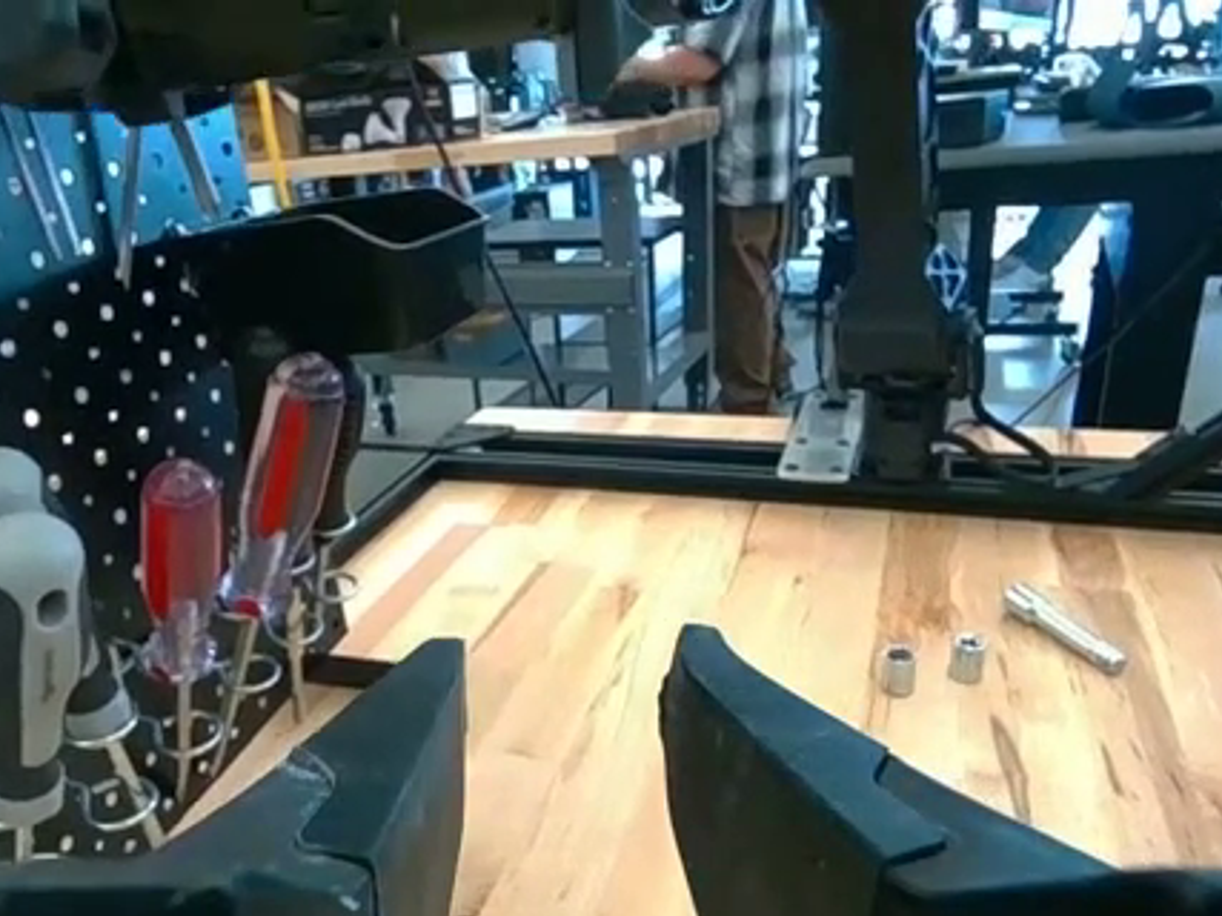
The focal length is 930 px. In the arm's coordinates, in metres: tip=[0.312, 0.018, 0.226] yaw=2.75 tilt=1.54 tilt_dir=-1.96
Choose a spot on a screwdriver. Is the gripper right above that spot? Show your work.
Screwdriver: pixel (27, 571)
Going straight down, the gripper lands: below the picture
Gap right in the picture ≈ -0.124 m
Gap up in the picture ≈ 0.104 m
Picture right, in the arm's axes = (cos(yaw), sin(yaw)) = (cos(2.75), sin(2.75)) = (-0.924, 0.382)
Picture up, in the arm's axes = (-sin(yaw), cos(yaw)) = (-0.382, -0.924)
Move = gap right × picture right + gap up × picture up = -0.124 × (-0.924, 0.382) + 0.104 × (-0.382, -0.924) = (0.075, -0.143) m
New position = tip + move = (0.312, 0.018) + (0.075, -0.143) = (0.387, -0.125) m
Length of the move = √(0.075² + (-0.143)²) = 0.161 m
Lined up (within 0.02 m)? 0.161 ≥ 0.02, so no
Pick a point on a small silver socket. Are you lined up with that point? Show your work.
Small silver socket: pixel (897, 671)
Going straight down, the gripper lands: below the picture
Gap right in the picture ≈ 0.173 m
Gap up in the picture ≈ 0.312 m
Picture right, in the arm's axes = (cos(yaw), sin(yaw)) = (cos(2.75), sin(2.75)) = (-0.924, 0.382)
Picture up, in the arm's axes = (-sin(yaw), cos(yaw)) = (-0.382, -0.924)
Move = gap right × picture right + gap up × picture up = 0.173 × (-0.924, 0.382) + 0.312 × (-0.382, -0.924) = (-0.279, -0.222) m
New position = tip + move = (0.312, 0.018) + (-0.279, -0.222) = (0.033, -0.204) m
Length of the move = √((-0.279)² + (-0.222)²) = 0.357 m
Lined up (within 0.02 m)? 0.357 ≥ 0.02, so no
